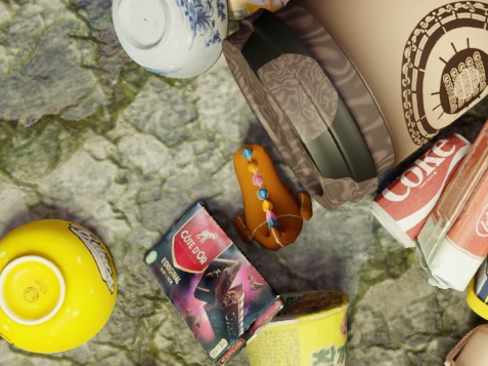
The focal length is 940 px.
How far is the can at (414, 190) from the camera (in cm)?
79.5
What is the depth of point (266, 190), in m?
0.745
